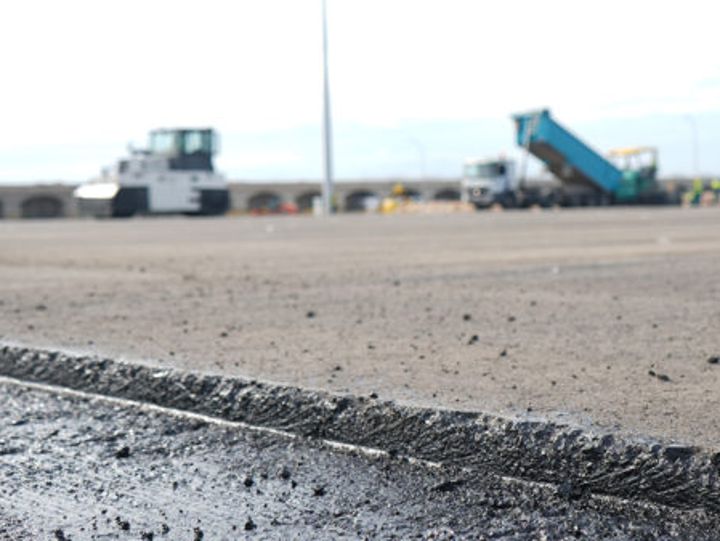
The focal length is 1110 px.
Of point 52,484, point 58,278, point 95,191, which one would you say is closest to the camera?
point 52,484

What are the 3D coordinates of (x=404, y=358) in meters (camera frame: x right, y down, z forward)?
(0.22, 0.42, 5.33)

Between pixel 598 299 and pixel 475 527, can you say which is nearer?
pixel 475 527

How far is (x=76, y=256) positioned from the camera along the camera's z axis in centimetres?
1523

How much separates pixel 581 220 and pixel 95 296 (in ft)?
69.6

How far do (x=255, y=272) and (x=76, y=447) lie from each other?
25.7ft

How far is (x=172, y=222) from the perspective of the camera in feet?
111

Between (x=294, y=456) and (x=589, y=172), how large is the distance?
4530cm

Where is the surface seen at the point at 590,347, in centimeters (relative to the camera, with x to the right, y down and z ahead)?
(117, 39, 558)

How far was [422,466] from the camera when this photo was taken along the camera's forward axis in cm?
362

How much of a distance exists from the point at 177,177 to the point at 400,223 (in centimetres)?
1397

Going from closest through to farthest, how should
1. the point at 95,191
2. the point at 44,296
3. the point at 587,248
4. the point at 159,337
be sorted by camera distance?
the point at 159,337 → the point at 44,296 → the point at 587,248 → the point at 95,191

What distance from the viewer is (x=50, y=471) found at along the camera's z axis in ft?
12.0

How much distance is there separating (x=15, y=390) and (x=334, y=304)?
131 inches

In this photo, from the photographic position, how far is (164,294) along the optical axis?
30.3ft

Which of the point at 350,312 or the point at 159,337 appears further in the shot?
the point at 350,312

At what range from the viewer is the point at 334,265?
1259 cm

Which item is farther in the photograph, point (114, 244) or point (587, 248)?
point (114, 244)

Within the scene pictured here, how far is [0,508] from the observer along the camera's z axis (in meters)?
3.25

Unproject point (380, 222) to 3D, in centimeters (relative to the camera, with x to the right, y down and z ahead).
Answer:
(59, -135, 3107)

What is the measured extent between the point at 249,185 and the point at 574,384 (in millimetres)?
73147

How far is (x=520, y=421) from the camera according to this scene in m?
3.71

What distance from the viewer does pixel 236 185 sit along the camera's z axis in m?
75.7
